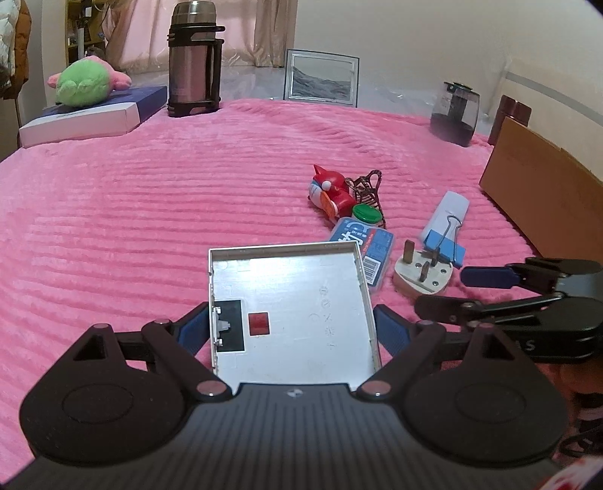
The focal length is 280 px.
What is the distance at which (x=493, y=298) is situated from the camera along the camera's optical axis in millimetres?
219

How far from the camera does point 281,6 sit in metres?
1.404

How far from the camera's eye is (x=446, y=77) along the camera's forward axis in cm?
119.4

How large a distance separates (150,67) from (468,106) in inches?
81.99

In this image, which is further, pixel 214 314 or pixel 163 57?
pixel 163 57

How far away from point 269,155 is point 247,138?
0.273ft

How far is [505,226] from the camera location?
31.7 cm

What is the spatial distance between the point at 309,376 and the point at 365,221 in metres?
0.170

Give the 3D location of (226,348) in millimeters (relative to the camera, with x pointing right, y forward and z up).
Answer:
(-33, 130, -55)

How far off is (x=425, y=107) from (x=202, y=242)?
115.3 cm

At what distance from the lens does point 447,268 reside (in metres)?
0.216

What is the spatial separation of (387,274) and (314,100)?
2.111ft

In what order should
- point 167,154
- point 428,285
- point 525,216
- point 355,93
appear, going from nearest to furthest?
point 428,285 < point 525,216 < point 167,154 < point 355,93

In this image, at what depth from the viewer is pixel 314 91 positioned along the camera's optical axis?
0.725 metres

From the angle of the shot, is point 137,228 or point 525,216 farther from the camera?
point 525,216

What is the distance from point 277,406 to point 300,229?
0.231 metres

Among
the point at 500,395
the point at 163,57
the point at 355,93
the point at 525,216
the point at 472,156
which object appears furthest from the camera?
the point at 163,57

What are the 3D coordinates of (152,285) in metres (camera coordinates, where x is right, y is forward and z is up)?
(-0.115, 0.206, -0.038)

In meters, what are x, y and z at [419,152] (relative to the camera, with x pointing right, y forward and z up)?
(0.239, 0.479, 0.165)

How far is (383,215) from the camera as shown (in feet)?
0.976

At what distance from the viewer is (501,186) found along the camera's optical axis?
33.5 cm

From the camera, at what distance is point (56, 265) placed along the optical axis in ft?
0.661

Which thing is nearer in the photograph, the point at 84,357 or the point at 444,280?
the point at 84,357
